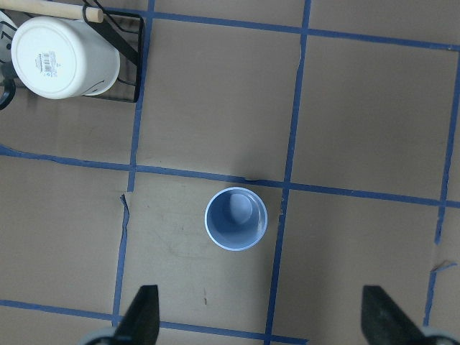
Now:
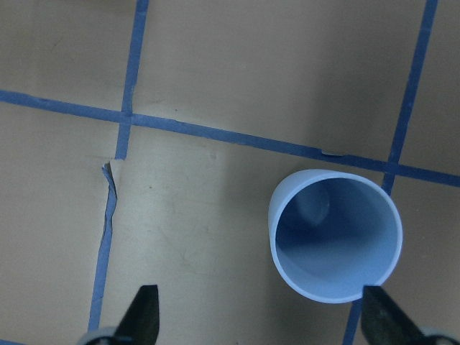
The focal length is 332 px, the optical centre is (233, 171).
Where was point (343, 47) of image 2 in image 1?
[250, 120]
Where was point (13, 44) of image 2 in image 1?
[68, 132]
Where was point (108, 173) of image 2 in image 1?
[123, 200]
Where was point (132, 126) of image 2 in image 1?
[136, 172]
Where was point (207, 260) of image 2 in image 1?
[184, 248]
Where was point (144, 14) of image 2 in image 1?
[140, 110]
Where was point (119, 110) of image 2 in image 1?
[128, 163]
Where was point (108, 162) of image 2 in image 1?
[123, 194]
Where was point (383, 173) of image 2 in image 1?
[282, 188]
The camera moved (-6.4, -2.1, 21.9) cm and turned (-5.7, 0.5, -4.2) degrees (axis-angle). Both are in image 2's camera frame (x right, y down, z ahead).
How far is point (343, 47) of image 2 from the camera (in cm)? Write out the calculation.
In image 1: (250, 120)
Lens distortion: small
With the camera's turn undone = (250, 120) rotated by (5.7, -0.5, 4.2) degrees = (252, 87)
Shift in x = 252 - 343 = -91 px
Pixels from centre = 252 - 233 = 19 px
Depth = (focal length × move right - pixels from centre × move ahead) / shift = (332 × (-6.4) - 19 × 21.9) / (-91) = (-2124.8 - 416.1) / (-91) = -2540.9 / (-91) = 27.9 cm
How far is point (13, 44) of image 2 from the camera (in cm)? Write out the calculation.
In image 1: (68, 132)
Lens distortion: small
With the camera's turn undone = (68, 132) rotated by (5.7, -0.5, 4.2) degrees = (66, 85)
Shift in x = 66 - 13 = 53 px
Pixels from centre = 66 - 233 = -167 px
Depth = (focal length × move right - pixels from centre × move ahead) / shift = (332 × (-6.4) - (-167) × 21.9) / 53 = (-2124.8 - (-3657.3)) / 53 = 1532.5 / 53 = 28.9 cm
